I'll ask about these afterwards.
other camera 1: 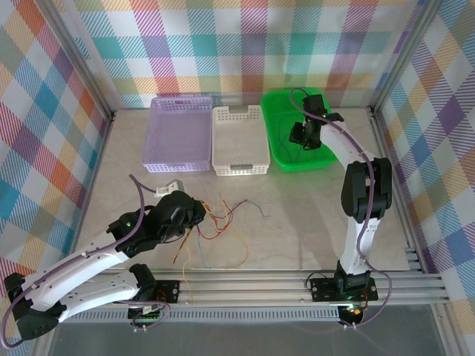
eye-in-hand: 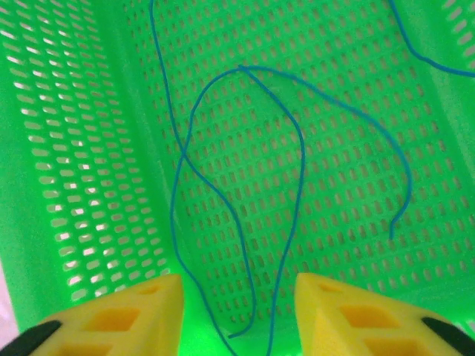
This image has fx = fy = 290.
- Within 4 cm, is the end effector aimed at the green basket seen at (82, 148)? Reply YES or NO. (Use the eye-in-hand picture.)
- NO
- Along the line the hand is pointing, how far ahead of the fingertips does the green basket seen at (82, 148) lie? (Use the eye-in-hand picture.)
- 8.8 cm
